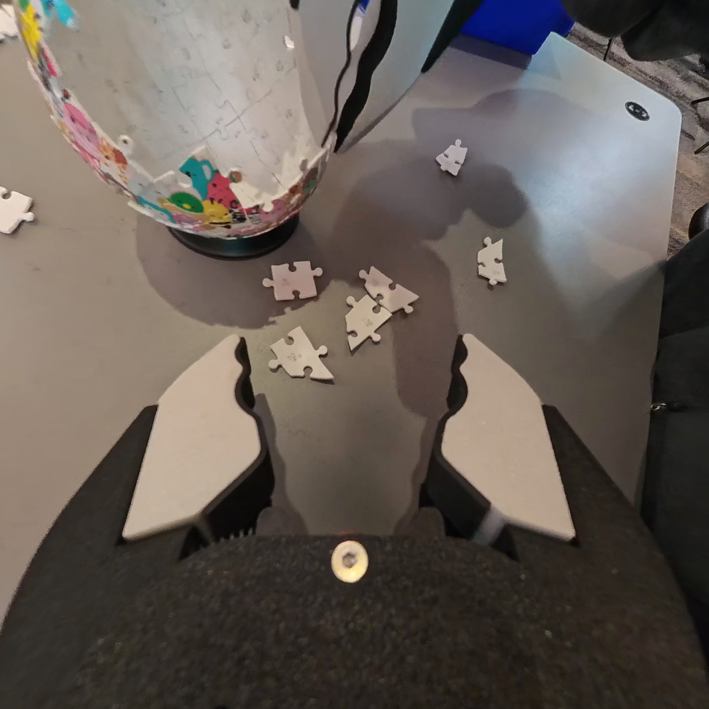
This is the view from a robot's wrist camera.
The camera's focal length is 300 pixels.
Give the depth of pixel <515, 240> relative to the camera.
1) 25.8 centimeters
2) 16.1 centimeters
1
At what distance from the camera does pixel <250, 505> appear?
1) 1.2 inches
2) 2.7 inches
2
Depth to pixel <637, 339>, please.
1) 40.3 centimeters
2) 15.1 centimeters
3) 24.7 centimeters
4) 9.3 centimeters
3
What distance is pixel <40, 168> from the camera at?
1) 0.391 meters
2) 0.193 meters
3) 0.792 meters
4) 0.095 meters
2
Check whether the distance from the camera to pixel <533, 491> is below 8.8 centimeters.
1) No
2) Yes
2
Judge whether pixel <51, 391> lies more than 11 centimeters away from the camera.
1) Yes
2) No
1
